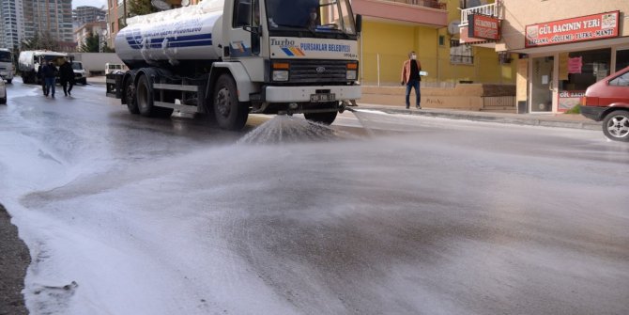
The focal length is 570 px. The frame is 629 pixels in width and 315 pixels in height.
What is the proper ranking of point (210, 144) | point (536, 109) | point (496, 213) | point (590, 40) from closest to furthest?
point (496, 213) → point (210, 144) → point (590, 40) → point (536, 109)

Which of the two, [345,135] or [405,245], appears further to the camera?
[345,135]

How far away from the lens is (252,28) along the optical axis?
10039 mm

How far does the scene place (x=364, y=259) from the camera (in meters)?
4.01

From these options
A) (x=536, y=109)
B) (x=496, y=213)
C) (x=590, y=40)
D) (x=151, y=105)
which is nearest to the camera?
(x=496, y=213)

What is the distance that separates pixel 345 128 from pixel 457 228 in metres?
7.64

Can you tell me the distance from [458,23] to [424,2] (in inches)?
96.3

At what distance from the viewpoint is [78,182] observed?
6.51m

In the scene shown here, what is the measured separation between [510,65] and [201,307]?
32.2 meters

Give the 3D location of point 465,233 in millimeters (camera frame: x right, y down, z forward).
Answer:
(1212, 612, 4559)

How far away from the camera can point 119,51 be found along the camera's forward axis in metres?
15.4

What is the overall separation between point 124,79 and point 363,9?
13.3m

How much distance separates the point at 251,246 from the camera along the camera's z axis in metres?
4.26

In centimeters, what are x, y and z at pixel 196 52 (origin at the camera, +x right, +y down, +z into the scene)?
(-243, -216, 1167)

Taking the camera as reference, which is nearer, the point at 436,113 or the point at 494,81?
the point at 436,113

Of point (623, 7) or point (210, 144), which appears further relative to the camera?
point (623, 7)

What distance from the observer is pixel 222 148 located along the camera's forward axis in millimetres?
9156

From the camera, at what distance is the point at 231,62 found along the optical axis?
1058 cm

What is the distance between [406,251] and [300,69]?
21.7 ft

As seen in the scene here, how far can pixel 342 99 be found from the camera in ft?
36.0

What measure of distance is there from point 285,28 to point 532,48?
1196 centimetres

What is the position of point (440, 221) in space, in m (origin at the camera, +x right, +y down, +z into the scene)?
(1.10, 0.55, 4.92)

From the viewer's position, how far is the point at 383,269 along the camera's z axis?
381cm
